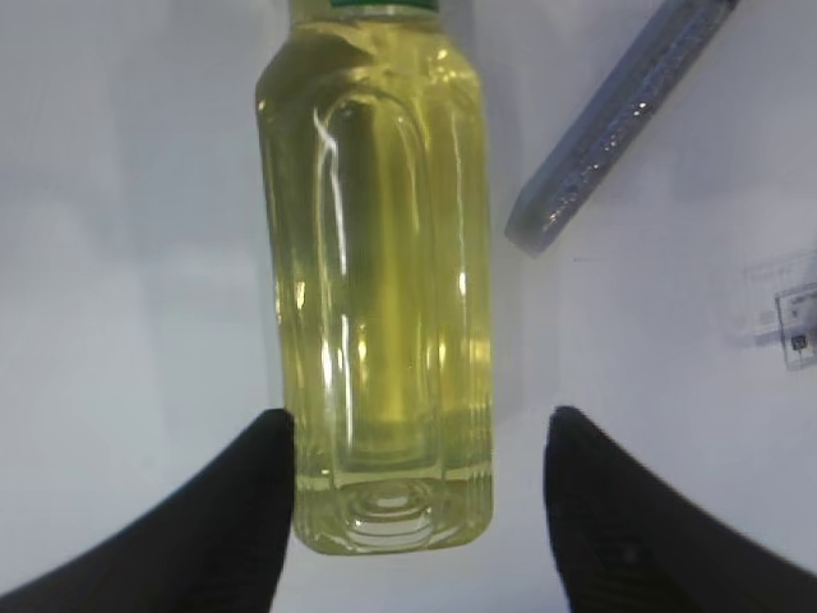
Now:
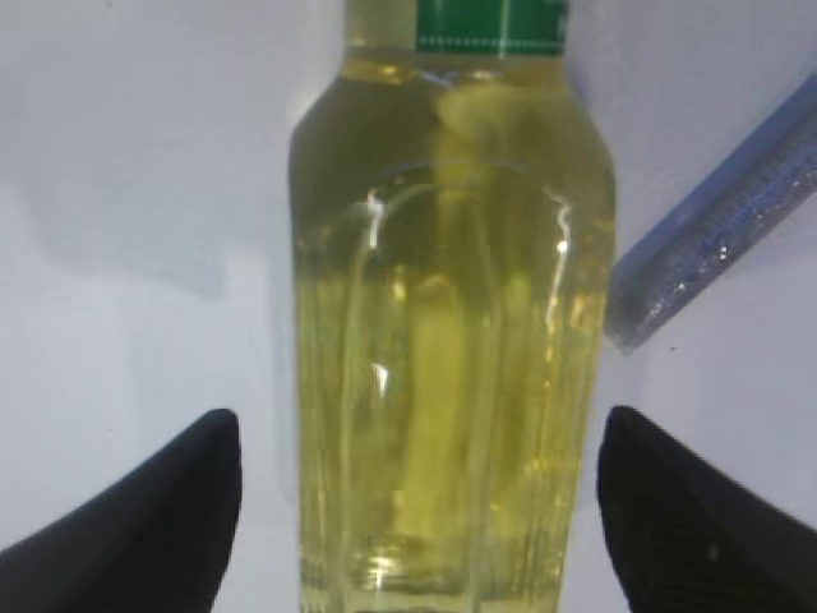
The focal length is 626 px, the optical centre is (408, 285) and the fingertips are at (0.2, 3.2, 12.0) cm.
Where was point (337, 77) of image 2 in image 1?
[287, 41]
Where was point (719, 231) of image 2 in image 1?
[588, 153]
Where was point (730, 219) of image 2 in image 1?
[594, 143]
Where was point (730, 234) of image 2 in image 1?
[596, 154]
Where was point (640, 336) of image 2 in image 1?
[542, 242]
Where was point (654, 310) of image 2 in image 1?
[551, 221]
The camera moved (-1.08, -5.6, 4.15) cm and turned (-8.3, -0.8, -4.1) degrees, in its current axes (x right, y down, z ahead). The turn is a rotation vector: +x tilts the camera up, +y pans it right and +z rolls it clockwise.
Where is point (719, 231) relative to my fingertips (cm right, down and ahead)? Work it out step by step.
Same point in image 1: (588, 153)
Lens distortion: small
Without the rotation = (588, 153) rotated by (8.3, 0.8, 4.1) degrees = (618, 68)
Disparity in y = 68 - 231 = -163 px
Pixels from centre = 68 - 285 = -217 px
Depth = (focal length · move down - pixels from centre · move ahead) / disparity = (626 · (-5.6) - (-217) · 4.15) / (-163) = (-3505.6 - (-900.55)) / (-163) = -2605.05 / (-163) = 16.0 cm
Right of the camera ≈ 7.8 cm
Down from the camera ≈ -1.4 cm
From the fingertips = (right, down, depth) - fingertips = (7.8, -1.4, 16.0) - (0.2, 3.2, 12.0) = (7.6, -4.6, 4.0) cm
If I closed now, would that point be between the fingertips? no
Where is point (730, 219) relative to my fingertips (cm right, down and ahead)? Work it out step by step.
Same point in image 1: (594, 143)
Lens distortion: small
Without the rotation = (594, 143) rotated by (8.3, 0.8, 4.1) degrees = (625, 58)
Disparity in y = 58 - 219 = -161 px
Pixels from centre = 58 - 285 = -227 px
Depth = (focal length · move down - pixels from centre · move ahead) / disparity = (626 · (-5.6) - (-227) · 4.15) / (-161) = (-3505.6 - (-942.05)) / (-161) = -2563.55 / (-161) = 15.9 cm
Right of the camera = (x - centre x) · depth / focal length = (730 - 408) · 15.9 / 626 = 8.2 cm
Down from the camera = (y - centre y) · depth / focal length = (219 - 285) · 15.9 / 626 = -1.7 cm
From the fingertips = (right, down, depth) - fingertips = (8.2, -1.7, 15.9) - (0.2, 3.2, 12.0) = (8.0, -4.9, 3.9) cm
If I closed now, would that point be between the fingertips? no
